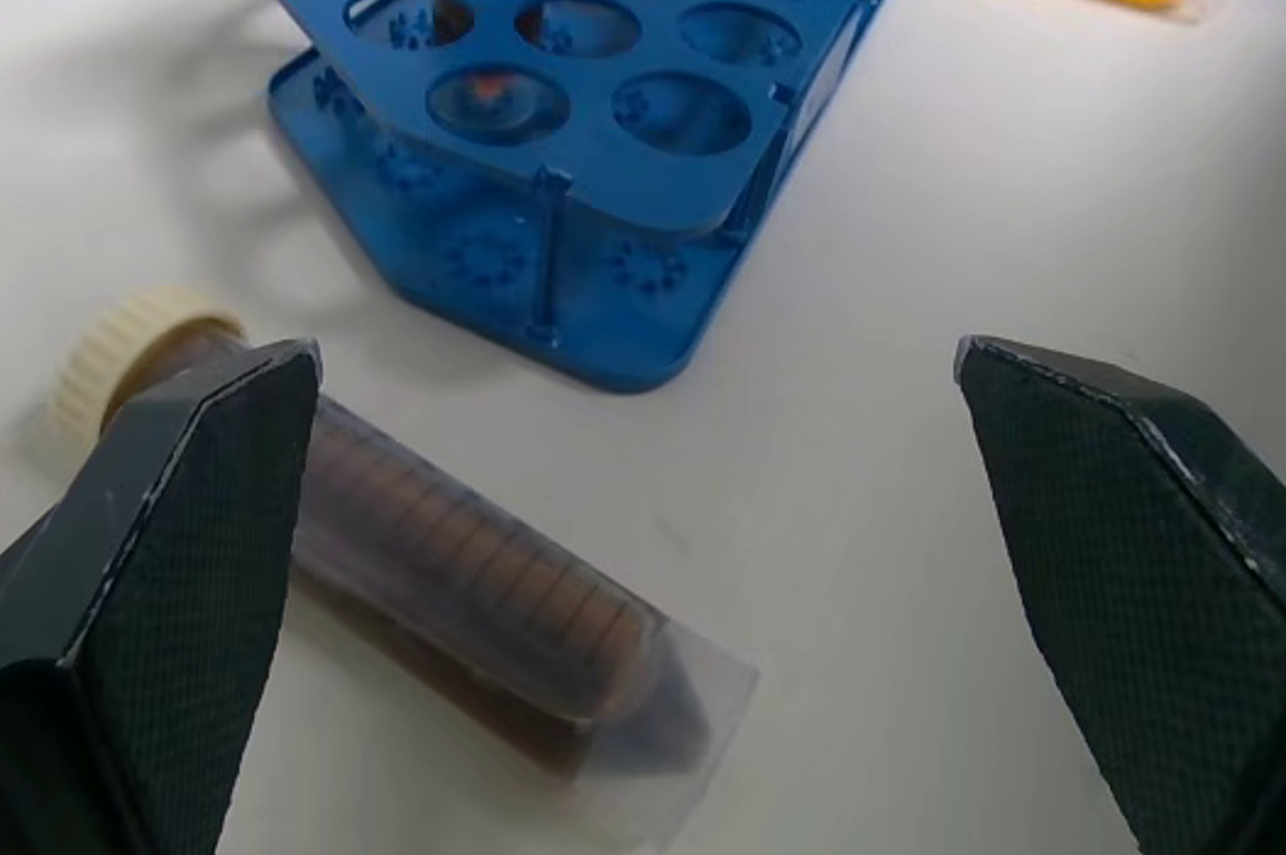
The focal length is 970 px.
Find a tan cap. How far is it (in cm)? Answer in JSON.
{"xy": [121, 340], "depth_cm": 16.2}
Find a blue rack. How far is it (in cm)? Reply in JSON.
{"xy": [556, 150], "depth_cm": 18.5}
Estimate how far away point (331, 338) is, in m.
0.20
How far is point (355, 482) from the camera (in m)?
0.15
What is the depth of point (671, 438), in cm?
19.6
